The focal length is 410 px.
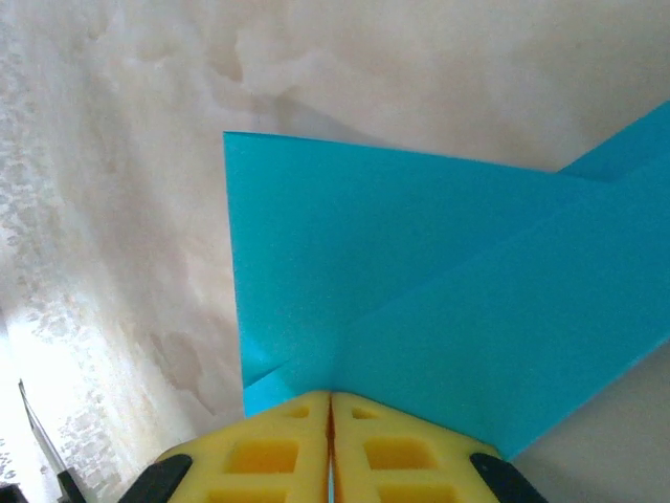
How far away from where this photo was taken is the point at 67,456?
43.3cm

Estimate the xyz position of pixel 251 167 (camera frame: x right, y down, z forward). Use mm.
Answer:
(-18, -19, 87)

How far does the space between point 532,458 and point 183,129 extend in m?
0.107

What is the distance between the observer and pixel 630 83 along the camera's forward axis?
0.044 metres

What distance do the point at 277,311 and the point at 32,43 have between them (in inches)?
7.13

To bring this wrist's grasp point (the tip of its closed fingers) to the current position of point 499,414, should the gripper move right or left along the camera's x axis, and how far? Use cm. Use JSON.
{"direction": "right", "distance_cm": 2.6}

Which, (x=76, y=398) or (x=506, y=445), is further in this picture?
(x=76, y=398)

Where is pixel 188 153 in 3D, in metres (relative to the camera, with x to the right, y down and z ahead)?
(-0.040, -0.028, 0.111)

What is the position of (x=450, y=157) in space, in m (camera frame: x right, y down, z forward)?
(0.017, -0.014, 0.060)

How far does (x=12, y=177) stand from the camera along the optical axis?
282mm

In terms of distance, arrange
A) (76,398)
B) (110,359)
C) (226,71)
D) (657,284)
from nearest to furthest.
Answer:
(657,284)
(226,71)
(110,359)
(76,398)

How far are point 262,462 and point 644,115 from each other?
7.4cm

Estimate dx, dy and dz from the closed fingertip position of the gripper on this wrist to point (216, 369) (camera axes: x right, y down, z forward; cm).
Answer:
(-3.9, 0.1, 3.9)

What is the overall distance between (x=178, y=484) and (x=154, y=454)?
17.8 cm

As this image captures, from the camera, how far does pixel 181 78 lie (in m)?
0.105

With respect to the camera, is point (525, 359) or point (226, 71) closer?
point (525, 359)

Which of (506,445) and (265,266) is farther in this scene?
(265,266)

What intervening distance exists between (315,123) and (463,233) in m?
0.035

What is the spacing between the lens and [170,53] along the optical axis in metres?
0.106

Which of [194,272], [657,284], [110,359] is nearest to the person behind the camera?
[657,284]

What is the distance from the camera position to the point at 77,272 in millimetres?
222

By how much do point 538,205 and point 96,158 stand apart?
163 millimetres

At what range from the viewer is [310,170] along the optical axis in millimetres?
78

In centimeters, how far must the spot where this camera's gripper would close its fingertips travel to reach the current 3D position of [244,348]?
2.9

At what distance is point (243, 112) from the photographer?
91mm

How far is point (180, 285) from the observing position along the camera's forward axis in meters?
0.136

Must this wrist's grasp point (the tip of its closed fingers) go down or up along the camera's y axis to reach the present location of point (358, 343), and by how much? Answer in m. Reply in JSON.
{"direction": "up", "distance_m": 0.018}
